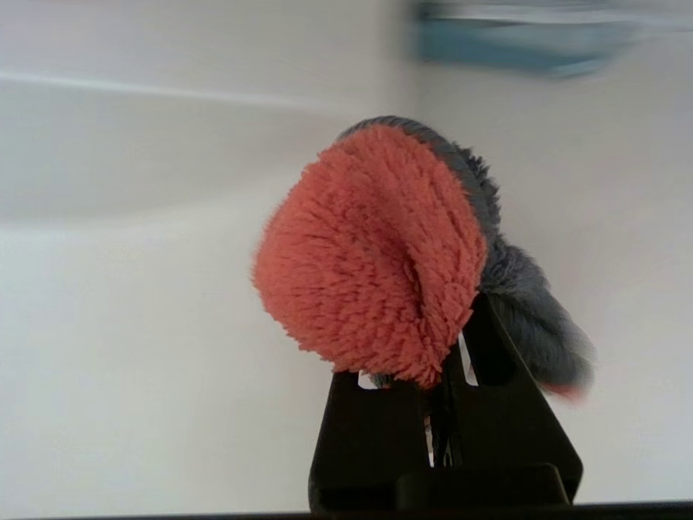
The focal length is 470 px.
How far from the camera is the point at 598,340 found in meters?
0.26

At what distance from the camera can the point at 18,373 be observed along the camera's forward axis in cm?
28.8

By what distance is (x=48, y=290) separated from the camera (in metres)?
0.29

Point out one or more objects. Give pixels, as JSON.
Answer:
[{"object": "towel", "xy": [374, 253]}]

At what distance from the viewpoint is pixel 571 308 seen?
258 millimetres

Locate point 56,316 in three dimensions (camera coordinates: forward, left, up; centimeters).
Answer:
(29.1, 17.5, -3.4)

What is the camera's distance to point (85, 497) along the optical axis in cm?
27.6

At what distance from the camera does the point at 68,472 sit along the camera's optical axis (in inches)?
10.96

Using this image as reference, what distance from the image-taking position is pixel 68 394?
28.5 cm

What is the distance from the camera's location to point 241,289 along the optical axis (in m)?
0.27
